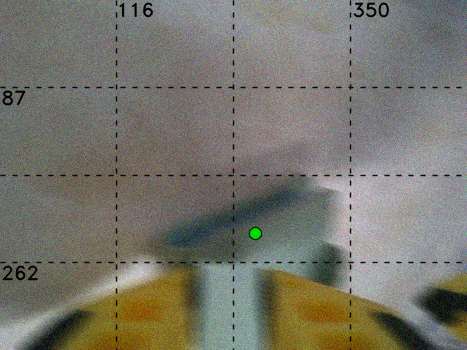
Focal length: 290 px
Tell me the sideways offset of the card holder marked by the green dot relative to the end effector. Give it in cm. right: 0.8 centimeters
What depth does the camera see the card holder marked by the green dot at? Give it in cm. 9.9 centimeters
